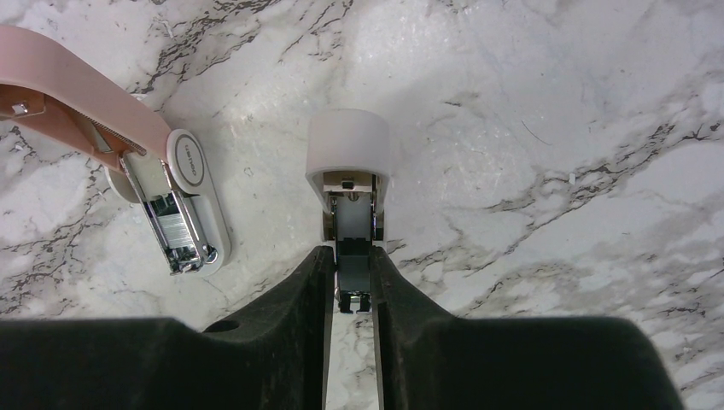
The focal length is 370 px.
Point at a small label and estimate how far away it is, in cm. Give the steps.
Position in the image: (189, 160)
Opposite edges: (183, 135), (195, 185)
Span in the image = sqrt((195 - 183)**2 + (185 - 135)**2) = 51 px
Real span ~ 2.0 cm
Distance from the camera = focal length * real span / span in the image = 370 * 2.0 / 51 = 14.5 cm
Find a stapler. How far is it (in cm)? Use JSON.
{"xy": [61, 100], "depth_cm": 9.3}
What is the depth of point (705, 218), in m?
0.166
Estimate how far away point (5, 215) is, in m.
0.169
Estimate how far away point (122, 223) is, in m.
0.169
